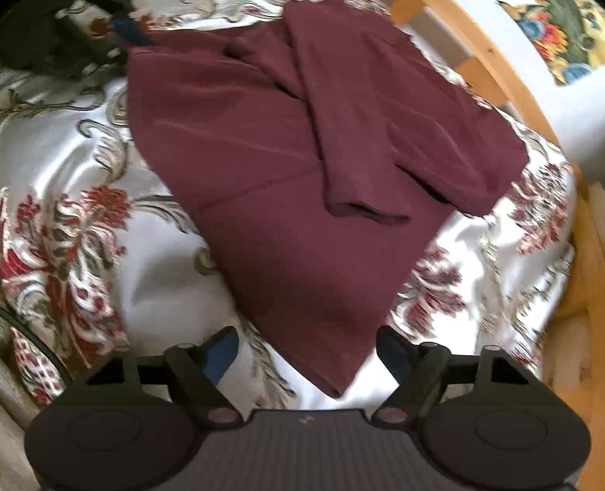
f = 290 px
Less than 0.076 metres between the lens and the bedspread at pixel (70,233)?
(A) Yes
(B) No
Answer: B
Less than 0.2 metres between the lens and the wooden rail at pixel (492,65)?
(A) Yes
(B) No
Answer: B
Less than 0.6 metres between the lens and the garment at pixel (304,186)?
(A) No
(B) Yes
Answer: B
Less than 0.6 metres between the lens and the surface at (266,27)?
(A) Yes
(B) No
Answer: A
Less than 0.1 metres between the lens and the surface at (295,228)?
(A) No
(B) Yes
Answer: A
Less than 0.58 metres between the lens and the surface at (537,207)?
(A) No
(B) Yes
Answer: B
